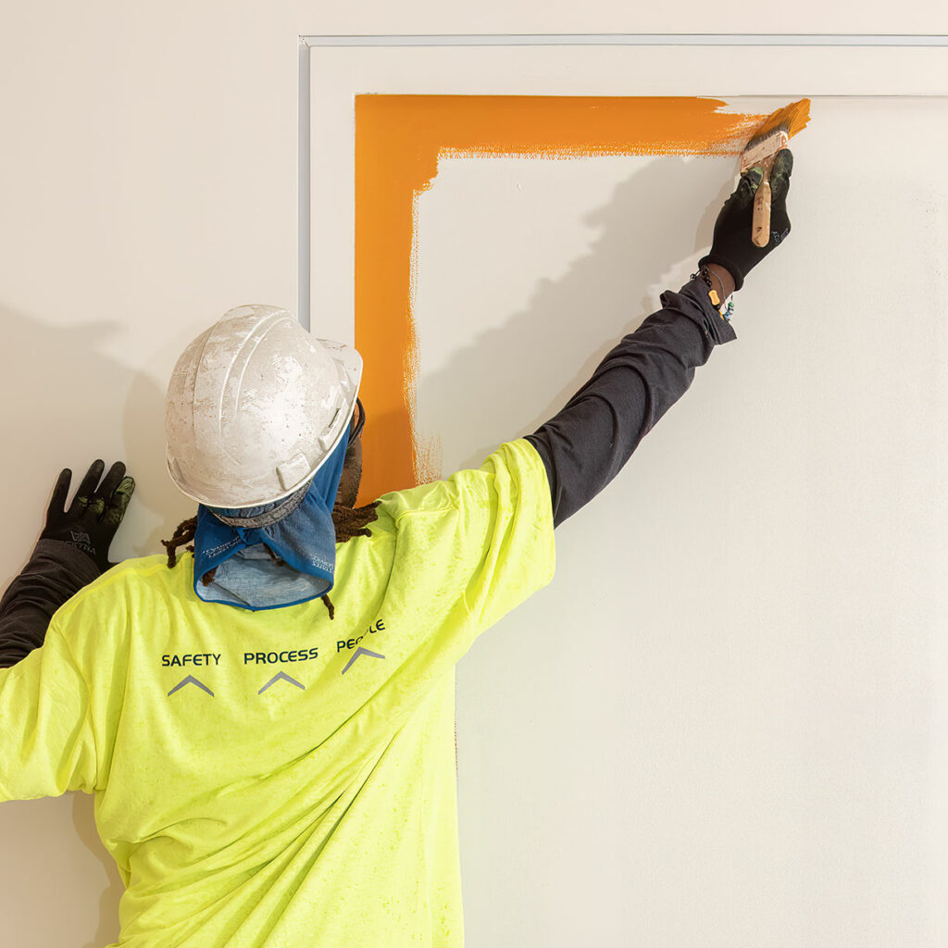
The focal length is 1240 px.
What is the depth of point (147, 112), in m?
1.899
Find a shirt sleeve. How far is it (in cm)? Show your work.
Location: (628, 396)
Opposite edges: (554, 519), (707, 293)
Apparent size = sqrt((707 - 554)^2 + (519 - 293)^2) = 273 px
Actual size ≈ 36.9 cm
Depth = focal length * actual size / apparent size = 1240 * 36.9 / 273 = 167.6 cm
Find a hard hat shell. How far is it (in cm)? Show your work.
Location: (255, 406)
Opposite edges: (186, 492), (315, 339)
Apparent size = sqrt((315 - 186)^2 + (492 - 339)^2) = 200 px
Actual size ≈ 23.6 cm
Depth = focal length * actual size / apparent size = 1240 * 23.6 / 200 = 146.3 cm
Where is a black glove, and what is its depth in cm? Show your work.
Location: (742, 218)
Opposite edges: (726, 269), (787, 150)
Apparent size = sqrt((787 - 726)^2 + (269 - 150)^2) = 134 px
Actual size ≈ 19.5 cm
Depth = focal length * actual size / apparent size = 1240 * 19.5 / 134 = 180.4 cm
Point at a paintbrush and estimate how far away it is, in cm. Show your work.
Location: (765, 159)
Opposite edges: (754, 243), (792, 103)
Apparent size = sqrt((792 - 754)^2 + (243 - 103)^2) = 145 px
Actual size ≈ 21.2 cm
Depth = focal length * actual size / apparent size = 1240 * 21.2 / 145 = 181.3 cm
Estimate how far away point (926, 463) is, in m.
1.885
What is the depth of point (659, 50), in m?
1.857
